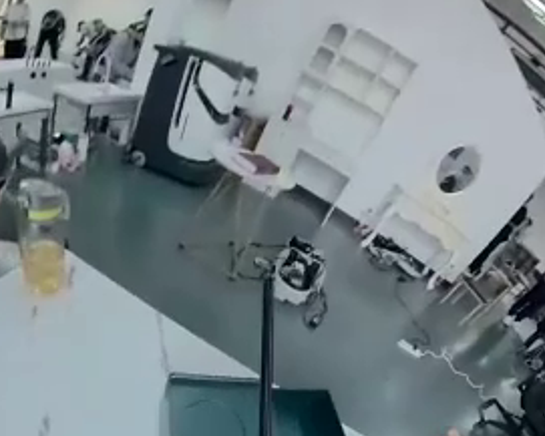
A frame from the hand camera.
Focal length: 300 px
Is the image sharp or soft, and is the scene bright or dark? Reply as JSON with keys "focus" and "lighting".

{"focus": "soft", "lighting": "bright"}

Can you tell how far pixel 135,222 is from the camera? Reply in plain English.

In this image, the depth of pixel 135,222 is roughly 1.93m.

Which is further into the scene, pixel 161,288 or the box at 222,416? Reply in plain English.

Between pixel 161,288 and the box at 222,416, the object deeper in the scene is pixel 161,288.

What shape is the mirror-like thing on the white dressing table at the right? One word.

Oval

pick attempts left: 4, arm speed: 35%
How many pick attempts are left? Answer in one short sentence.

There are 4 pick attempts left.

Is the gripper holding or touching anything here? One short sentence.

I can't see the gripper clearly holding or touching anything.

